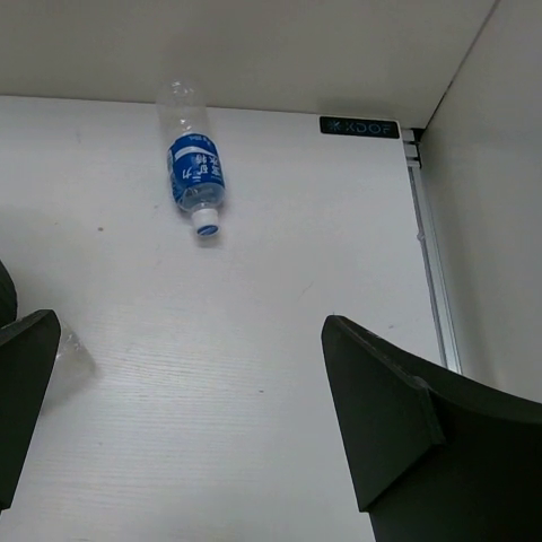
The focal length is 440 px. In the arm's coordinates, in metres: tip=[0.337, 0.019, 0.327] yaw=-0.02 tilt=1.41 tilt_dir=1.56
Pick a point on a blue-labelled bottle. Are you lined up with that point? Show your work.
Blue-labelled bottle: at (194, 169)
Spot straight below the gripper: (202, 457)
Gap right in the picture ~ -0.013 m
Gap up in the picture ~ 0.296 m
Picture right, in the arm's axes = (cos(yaw), sin(yaw)) = (cos(-0.02), sin(-0.02)) = (1.000, -0.020)
Picture up, in the arm's axes = (-sin(yaw), cos(yaw)) = (0.020, 1.000)
Move = gap right * picture right + gap up * picture up = -0.013 * (1.000, -0.020) + 0.296 * (0.020, 1.000) = (-0.007, 0.296) m
Goal = tip + move = (0.337, 0.019) + (-0.007, 0.296) = (0.330, 0.315) m
Distance to move = sqrt((-0.007)**2 + 0.296**2) = 0.296 m
Lined up (within 0.02 m)? 0.296 >= 0.02, so no
